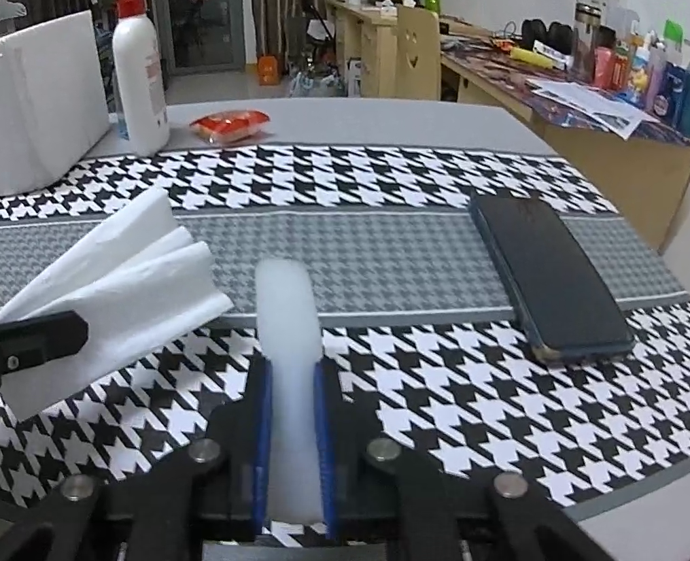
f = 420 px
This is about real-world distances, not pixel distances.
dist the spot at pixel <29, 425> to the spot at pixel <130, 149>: 33 centimeters
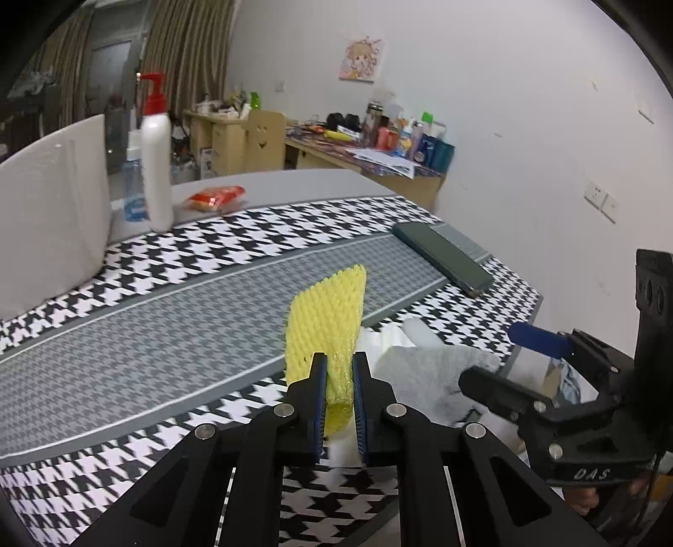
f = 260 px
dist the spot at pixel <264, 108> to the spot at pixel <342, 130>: 141 centimeters
